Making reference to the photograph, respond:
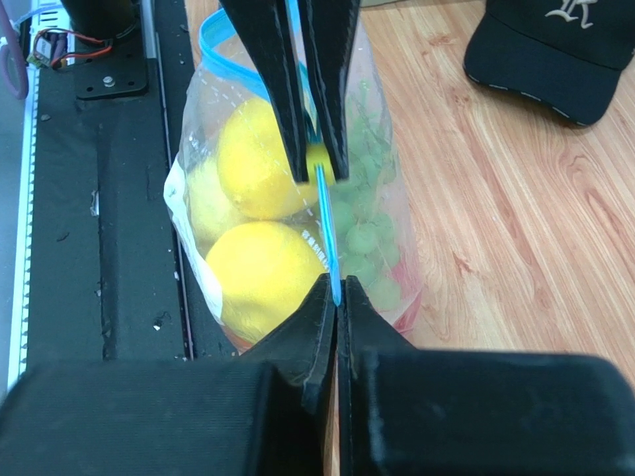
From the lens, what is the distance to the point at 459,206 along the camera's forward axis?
400mm

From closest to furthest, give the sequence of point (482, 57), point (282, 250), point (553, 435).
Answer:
point (553, 435), point (282, 250), point (482, 57)

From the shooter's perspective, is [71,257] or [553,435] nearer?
[553,435]

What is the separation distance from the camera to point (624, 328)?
13.88 inches

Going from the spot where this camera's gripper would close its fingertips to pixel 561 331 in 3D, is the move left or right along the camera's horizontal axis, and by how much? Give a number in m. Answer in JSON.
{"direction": "right", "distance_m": 0.201}

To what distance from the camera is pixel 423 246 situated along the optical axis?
38.2 cm

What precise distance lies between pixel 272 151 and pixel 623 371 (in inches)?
13.40

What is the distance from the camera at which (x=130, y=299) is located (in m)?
0.354

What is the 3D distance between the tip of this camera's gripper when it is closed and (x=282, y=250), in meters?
0.064

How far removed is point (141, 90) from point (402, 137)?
0.890ft

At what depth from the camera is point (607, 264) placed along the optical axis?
37.7 cm

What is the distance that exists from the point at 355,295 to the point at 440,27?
0.488 meters

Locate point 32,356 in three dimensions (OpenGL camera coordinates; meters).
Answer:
(-0.218, -0.091, -0.333)

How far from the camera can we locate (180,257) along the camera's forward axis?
37.6 centimetres

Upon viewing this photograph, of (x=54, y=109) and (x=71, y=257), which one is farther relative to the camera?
(x=54, y=109)

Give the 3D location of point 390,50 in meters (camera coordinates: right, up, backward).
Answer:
(0.085, 0.216, -0.484)

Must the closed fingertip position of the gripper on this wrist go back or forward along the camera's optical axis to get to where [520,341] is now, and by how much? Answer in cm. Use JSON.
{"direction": "forward", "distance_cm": 19.8}

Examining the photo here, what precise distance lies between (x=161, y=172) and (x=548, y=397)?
41.8 cm

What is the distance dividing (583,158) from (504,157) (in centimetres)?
8.6

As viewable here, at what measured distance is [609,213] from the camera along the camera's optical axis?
1.313 feet

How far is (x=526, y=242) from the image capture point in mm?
386

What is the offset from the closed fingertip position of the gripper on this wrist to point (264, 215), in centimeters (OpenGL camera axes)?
(-3.2, 2.8, -6.4)

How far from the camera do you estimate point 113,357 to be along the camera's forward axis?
0.334 meters

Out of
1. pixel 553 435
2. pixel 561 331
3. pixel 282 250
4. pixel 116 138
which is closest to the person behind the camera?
pixel 553 435

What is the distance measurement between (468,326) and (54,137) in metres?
0.422

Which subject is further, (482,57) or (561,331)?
(482,57)

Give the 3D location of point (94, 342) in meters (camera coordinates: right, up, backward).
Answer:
(-0.173, -0.081, -0.338)
